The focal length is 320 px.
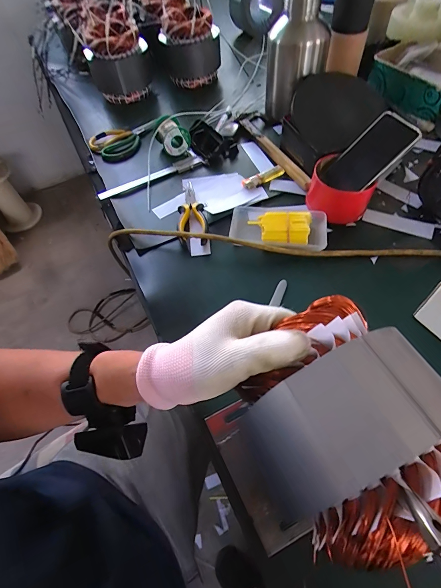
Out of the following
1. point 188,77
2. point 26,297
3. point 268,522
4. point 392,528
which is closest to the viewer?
point 392,528

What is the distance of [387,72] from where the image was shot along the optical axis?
2.430 feet

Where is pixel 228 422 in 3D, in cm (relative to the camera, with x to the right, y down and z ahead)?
(0.9, 14.2, 35.0)

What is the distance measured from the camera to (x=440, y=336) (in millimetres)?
427

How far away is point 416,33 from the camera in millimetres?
819

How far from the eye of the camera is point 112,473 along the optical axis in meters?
0.466

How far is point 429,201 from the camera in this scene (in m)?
0.551

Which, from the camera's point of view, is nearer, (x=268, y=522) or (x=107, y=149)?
(x=268, y=522)

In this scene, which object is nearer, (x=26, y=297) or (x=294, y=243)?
(x=294, y=243)

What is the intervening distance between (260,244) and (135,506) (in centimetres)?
41.7

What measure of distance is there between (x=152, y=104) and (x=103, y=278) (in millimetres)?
854

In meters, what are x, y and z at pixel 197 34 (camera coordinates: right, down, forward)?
(-0.057, -0.648, 0.796)

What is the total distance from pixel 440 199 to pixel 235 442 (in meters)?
0.503

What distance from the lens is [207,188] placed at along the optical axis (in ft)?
2.039

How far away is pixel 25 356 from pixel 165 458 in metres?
0.294

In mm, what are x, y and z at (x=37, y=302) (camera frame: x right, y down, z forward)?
(-857, 39, 1493)

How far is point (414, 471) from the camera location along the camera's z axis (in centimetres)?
18.8

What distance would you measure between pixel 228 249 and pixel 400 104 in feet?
1.876

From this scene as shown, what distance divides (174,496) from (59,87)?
1.140 meters

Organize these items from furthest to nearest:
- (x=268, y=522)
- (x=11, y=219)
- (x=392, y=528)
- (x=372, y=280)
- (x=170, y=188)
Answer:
(x=11, y=219)
(x=170, y=188)
(x=372, y=280)
(x=268, y=522)
(x=392, y=528)

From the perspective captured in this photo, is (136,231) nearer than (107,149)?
Yes

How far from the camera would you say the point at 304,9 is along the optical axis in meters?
0.602

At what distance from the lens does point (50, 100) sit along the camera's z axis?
98.1 centimetres
